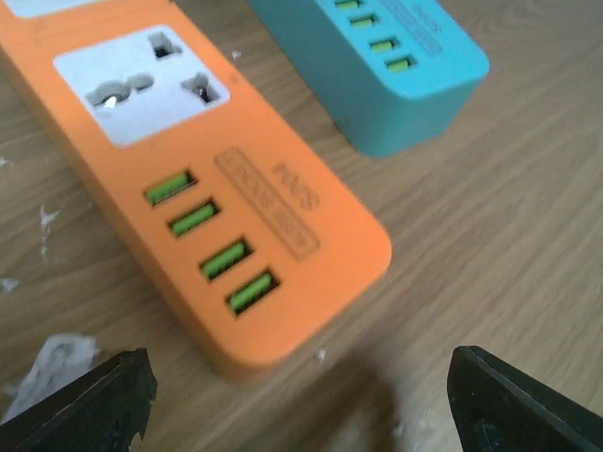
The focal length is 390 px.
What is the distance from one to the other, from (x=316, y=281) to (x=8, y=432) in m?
0.060

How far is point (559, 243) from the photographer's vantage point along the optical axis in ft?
0.489

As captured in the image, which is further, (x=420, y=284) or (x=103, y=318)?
(x=420, y=284)

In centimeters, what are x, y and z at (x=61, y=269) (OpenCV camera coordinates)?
(-6.6, 1.2, 10.6)

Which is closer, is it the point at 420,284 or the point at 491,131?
the point at 420,284

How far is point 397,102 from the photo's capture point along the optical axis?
0.125 metres

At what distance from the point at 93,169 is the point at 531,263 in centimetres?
14.4

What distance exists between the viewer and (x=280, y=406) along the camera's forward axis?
0.102 m

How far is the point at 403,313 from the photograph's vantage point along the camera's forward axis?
12.2cm

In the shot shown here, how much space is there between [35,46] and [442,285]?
0.137 metres

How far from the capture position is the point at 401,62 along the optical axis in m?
0.132

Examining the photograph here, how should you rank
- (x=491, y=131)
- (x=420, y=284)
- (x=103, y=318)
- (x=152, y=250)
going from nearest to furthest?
(x=152, y=250) < (x=103, y=318) < (x=420, y=284) < (x=491, y=131)

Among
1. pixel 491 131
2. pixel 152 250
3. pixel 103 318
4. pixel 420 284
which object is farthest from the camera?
pixel 491 131

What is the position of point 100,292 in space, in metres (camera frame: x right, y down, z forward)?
(-0.055, 0.018, 0.105)

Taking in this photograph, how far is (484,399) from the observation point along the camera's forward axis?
0.080 m

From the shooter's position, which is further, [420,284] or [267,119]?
[420,284]

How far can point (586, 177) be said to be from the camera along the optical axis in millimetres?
170

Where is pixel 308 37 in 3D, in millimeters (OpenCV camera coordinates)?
(3, -70, 145)

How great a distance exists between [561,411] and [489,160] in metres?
0.118

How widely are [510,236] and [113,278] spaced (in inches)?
5.36

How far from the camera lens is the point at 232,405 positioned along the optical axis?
0.100 meters

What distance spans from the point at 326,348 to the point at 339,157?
0.227ft

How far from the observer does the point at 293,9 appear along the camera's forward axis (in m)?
0.147
